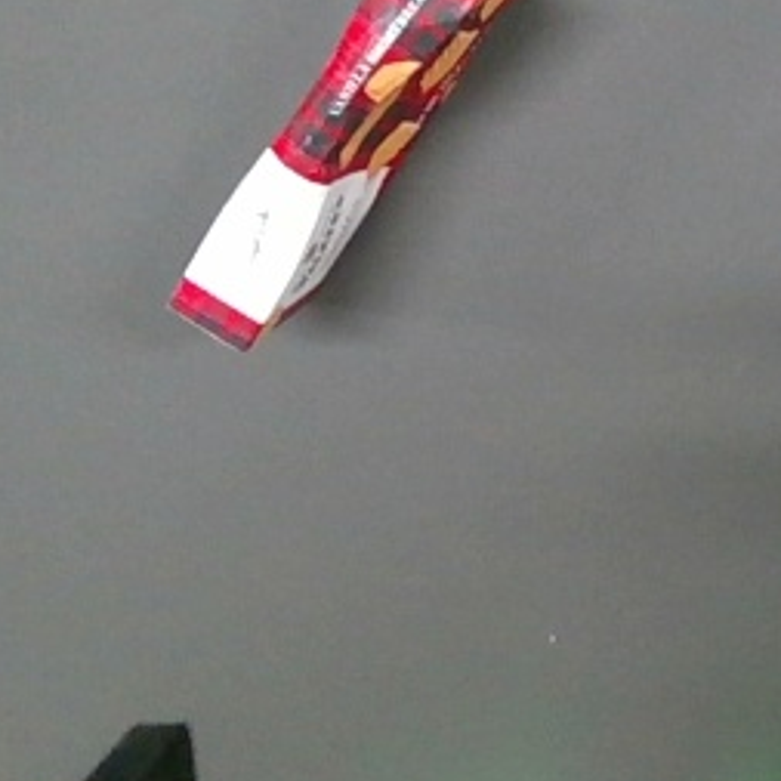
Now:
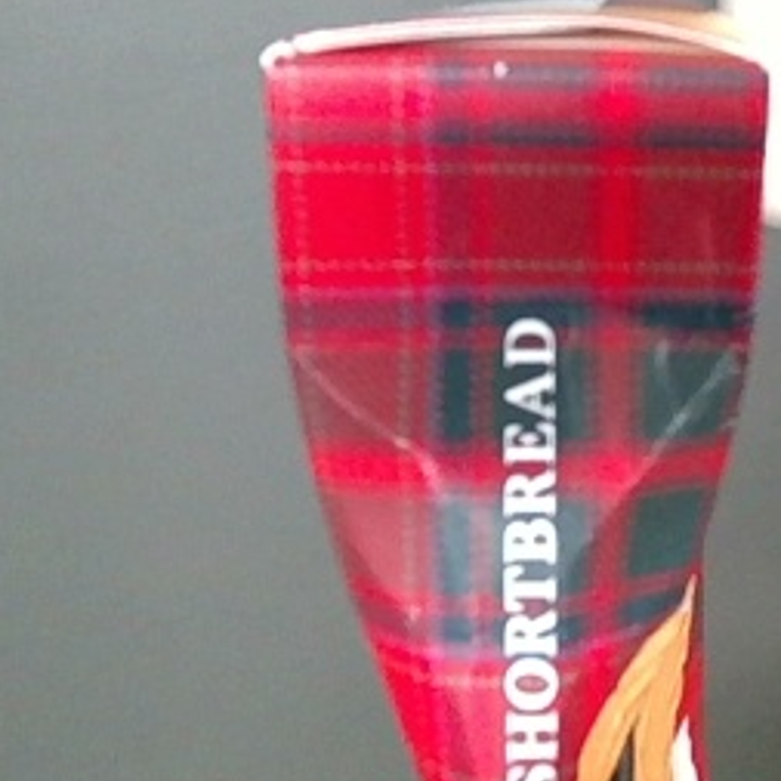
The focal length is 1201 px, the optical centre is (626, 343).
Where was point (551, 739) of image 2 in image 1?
moved
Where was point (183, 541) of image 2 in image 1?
[548, 286]
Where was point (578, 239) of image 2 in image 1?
moved
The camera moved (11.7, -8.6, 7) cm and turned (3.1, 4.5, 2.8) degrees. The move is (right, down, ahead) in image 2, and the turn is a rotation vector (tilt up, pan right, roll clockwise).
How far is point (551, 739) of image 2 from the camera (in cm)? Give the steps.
Same point in image 1: it moved, so can't triangulate
Estimated depth ≈ 10.8 cm
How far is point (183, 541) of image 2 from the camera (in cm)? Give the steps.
Same point in image 1: (548, 286)
Lens distortion: small
Corrected for the turn = (548, 286) rotated by (-3.1, -4.5, -2.8) degrees = (452, 357)
Shift in x = 452 - 183 = 269 px
Pixels from centre = 452 - 626 = -174 px
Depth = (focal length * move right - pixels from centre * move ahead) / shift = (1201 * 11.7 - (-174) * 7) / 269 = (14051.7 - (-1218)) / 269 = 15269.7 / 269 = 56.8 cm
